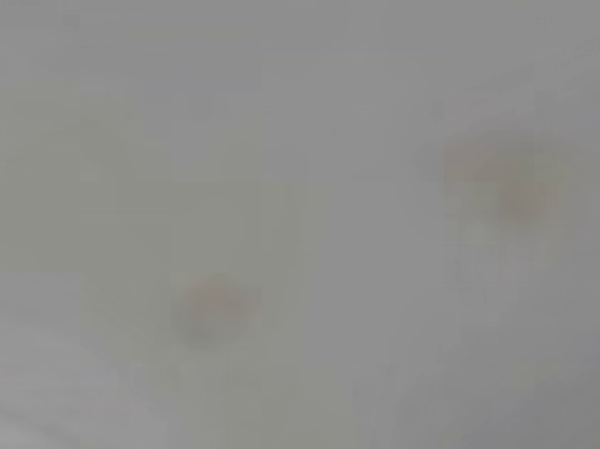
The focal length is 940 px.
Relative to the camera, pixel x=399, y=38 sits at a depth of twenty-seven inches.
Measured from the camera, pixel x=507, y=376 is twenty-eight inches away.
The estimated distance from pixel x=271, y=316 to pixel x=399, y=38 is eight inches.
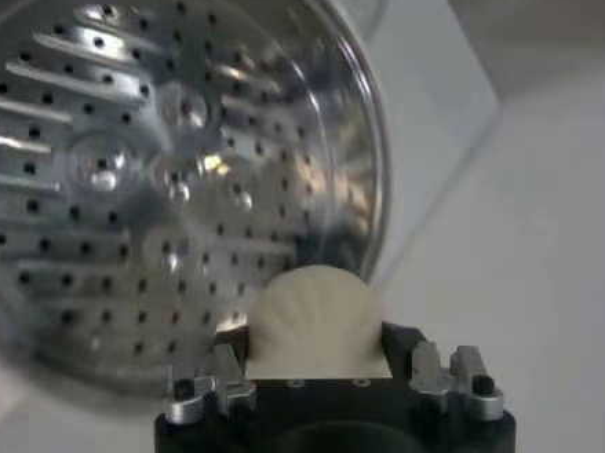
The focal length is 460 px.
Relative to the camera, pixel x=401, y=29 sits at a depth of twenty-six inches.
Measured from the camera, pixel x=478, y=0 is forty-eight inches away.
The estimated distance from pixel x=254, y=98 to pixel x=124, y=167 is five inches.
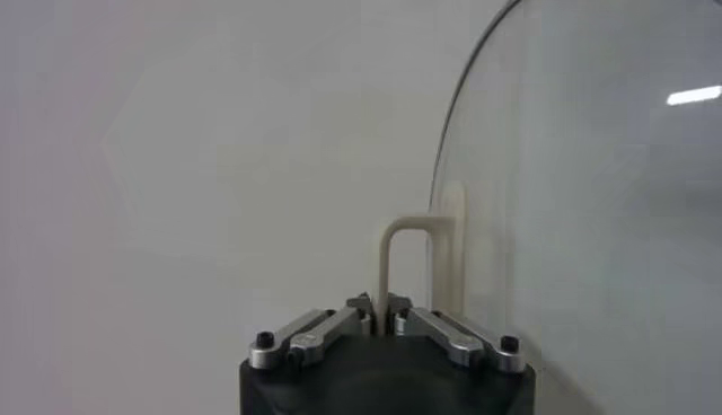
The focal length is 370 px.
Relative to the camera, pixel x=122, y=107 sits at a depth of twenty-four inches.
Measured from the camera, pixel x=164, y=222 is twenty-four inches away.
The estimated distance from pixel x=359, y=96 to pixel x=251, y=236 is eleven inches.
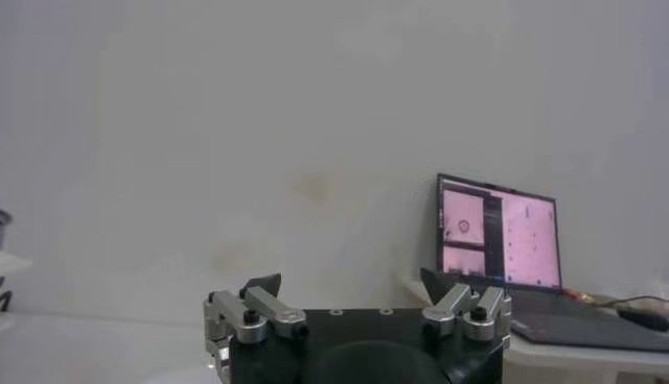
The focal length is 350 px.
Relative to the camera, pixel x=51, y=148 sits at a depth of twenty-five inches.
Measured from the camera, pixel x=227, y=68 is twenty-seven inches away.
The estimated distance from pixel x=87, y=156 to pixel x=468, y=97 is thirty-three inches.
